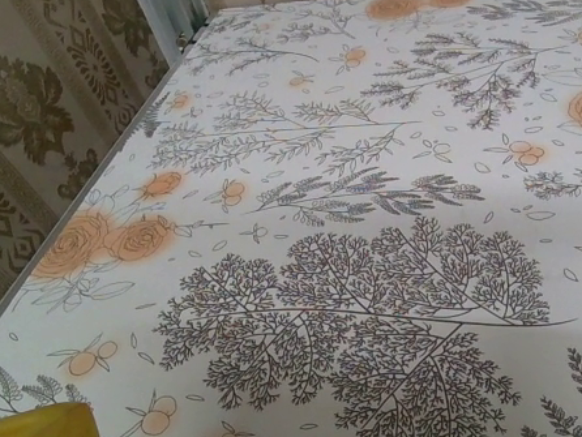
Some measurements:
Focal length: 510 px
[request] Find the distance between the point at (13, 187) and the camera.
[reply] About 34.0 cm.
[request] Where along the depth axis is the point at (375, 241), counting from the camera?
[reply] About 21.9 cm.
[request] what depth is the point at (64, 278) at
[reply] About 25.4 cm.
[request] Does the point at (238, 78) sit beyond the 83 cm mark from the camera?
[reply] No.
[request] In this picture, how far from the camera is the point at (573, 52)?
[reply] About 27.6 cm.
[request] How far back from the lens is the point at (230, 399)?
[reply] About 18.6 cm.
[request] What depth does the camera see the point at (414, 342) at?
[reply] About 18.1 cm.
